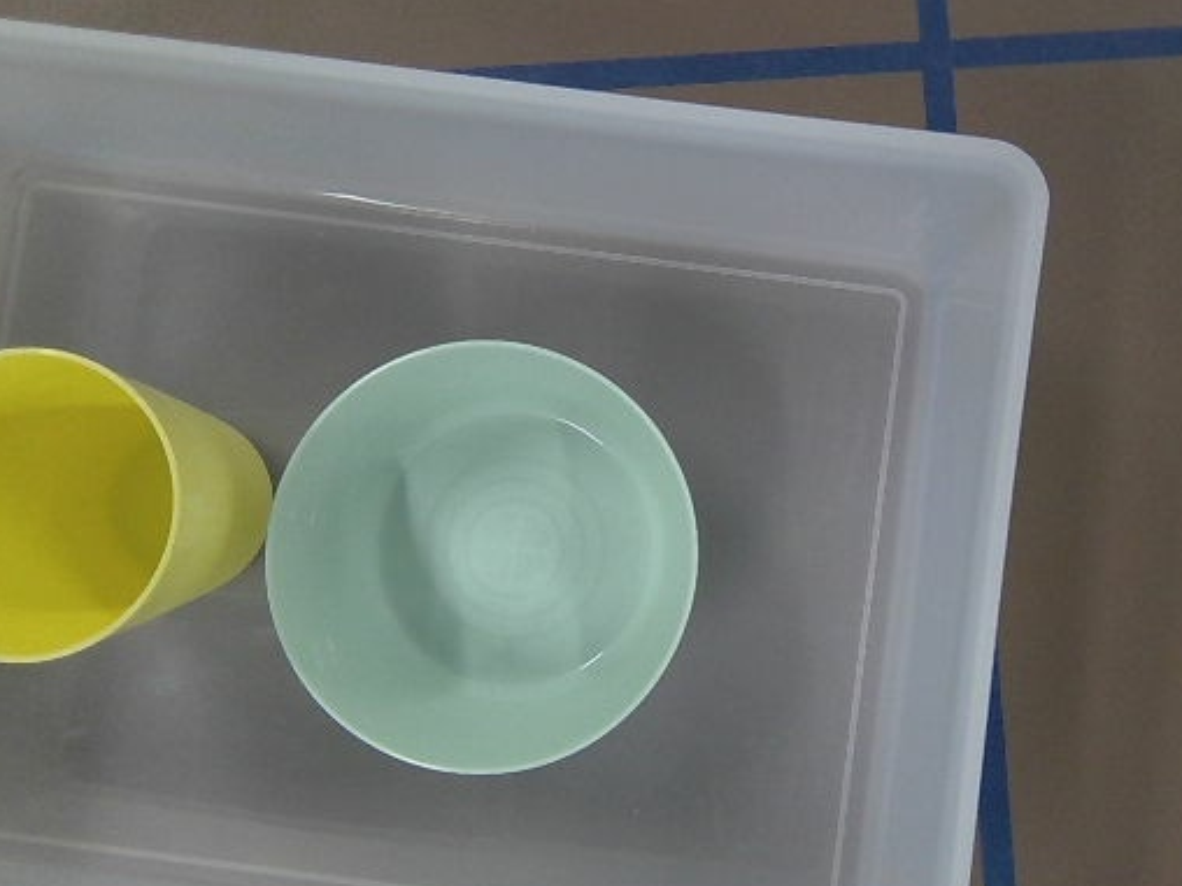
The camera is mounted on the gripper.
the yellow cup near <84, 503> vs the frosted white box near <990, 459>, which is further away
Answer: The yellow cup
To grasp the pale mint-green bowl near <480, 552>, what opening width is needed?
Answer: 11.9 cm
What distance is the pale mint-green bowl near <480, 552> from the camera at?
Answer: 34.6 cm
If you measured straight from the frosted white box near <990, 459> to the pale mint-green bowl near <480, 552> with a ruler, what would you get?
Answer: 17.1 cm
